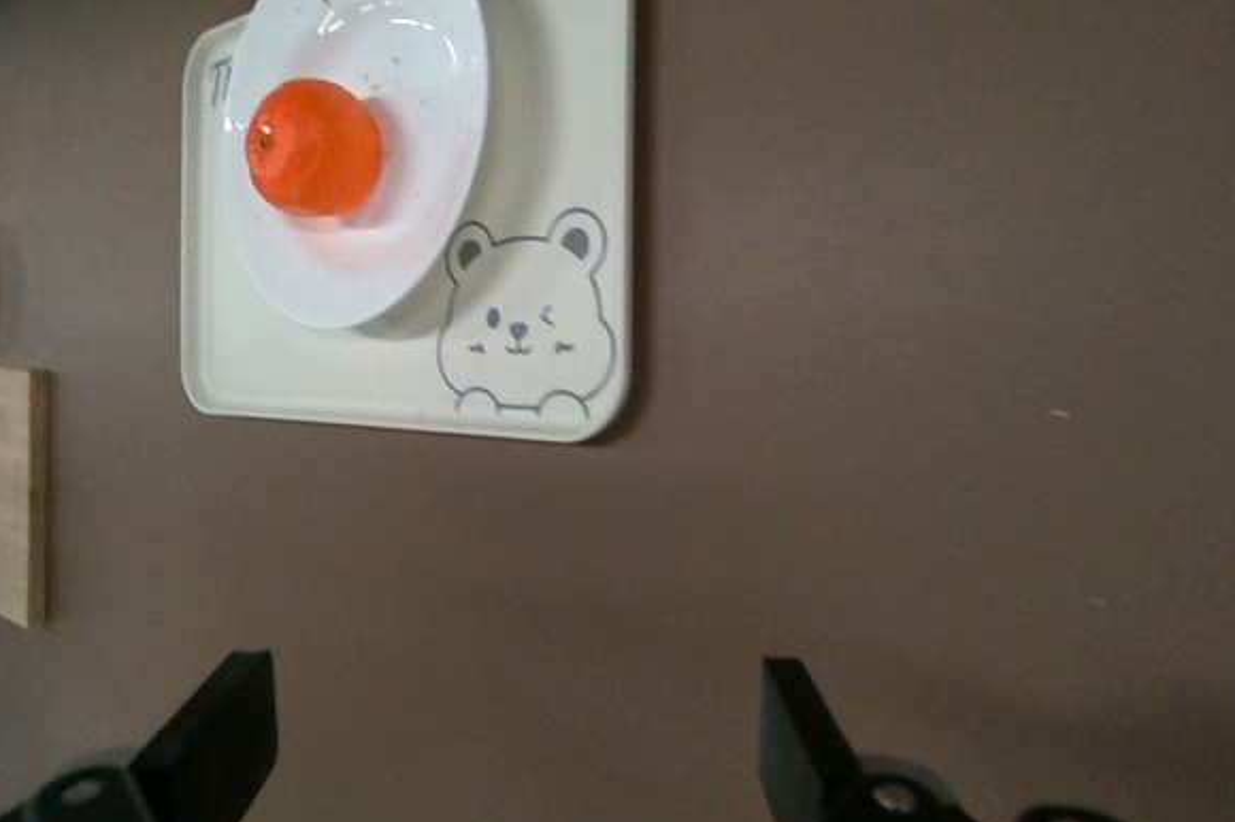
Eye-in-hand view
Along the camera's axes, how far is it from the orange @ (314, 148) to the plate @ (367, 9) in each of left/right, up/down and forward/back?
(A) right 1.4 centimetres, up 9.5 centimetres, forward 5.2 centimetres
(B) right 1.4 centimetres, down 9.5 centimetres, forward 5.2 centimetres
(A)
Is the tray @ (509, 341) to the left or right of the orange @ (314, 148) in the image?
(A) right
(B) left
(A)
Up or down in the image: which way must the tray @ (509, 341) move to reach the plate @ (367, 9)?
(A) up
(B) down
(A)
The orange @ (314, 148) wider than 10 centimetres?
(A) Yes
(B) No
(B)
